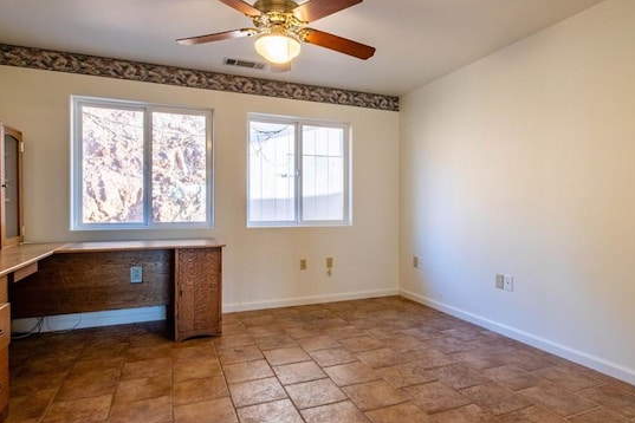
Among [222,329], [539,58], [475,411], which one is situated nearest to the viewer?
[475,411]

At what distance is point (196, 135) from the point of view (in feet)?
12.9

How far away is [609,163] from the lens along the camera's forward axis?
240 cm

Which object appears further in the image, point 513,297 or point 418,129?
point 418,129

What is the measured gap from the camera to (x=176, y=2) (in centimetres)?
255

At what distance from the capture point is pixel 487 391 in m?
2.23

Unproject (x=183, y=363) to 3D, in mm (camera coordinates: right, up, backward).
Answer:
(-907, -1038, -2740)

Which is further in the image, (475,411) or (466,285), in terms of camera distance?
(466,285)

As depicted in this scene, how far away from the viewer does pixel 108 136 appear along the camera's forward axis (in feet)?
12.1

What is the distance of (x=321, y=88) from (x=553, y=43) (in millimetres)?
2275

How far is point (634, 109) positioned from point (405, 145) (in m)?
2.43

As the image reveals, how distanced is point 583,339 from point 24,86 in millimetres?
4679

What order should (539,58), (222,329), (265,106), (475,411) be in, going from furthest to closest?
1. (265,106)
2. (222,329)
3. (539,58)
4. (475,411)

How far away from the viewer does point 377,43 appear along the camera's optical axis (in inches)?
122

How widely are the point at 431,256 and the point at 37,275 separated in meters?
3.46

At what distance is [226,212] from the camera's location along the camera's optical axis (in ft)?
12.9

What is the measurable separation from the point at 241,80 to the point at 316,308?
2430 millimetres

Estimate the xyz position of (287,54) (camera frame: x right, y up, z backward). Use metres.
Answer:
(-0.17, 0.93, -2.36)

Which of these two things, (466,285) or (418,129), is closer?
(466,285)

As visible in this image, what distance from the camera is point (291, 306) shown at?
13.6 feet

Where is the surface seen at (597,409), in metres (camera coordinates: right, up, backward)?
(1.49, -1.05, -2.01)

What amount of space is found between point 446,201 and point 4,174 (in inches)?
145

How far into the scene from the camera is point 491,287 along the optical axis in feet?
10.9
